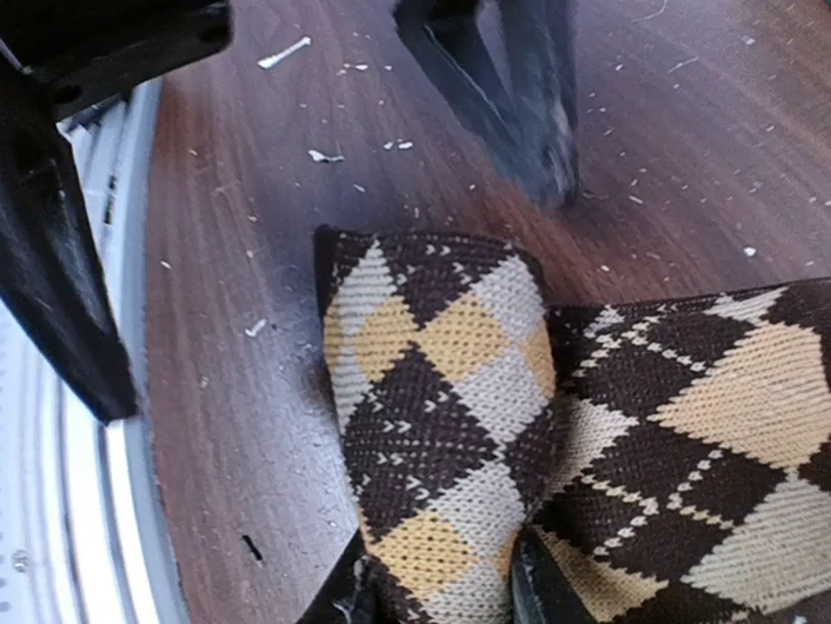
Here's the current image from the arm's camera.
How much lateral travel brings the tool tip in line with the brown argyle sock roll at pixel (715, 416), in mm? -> Right: 55 mm.
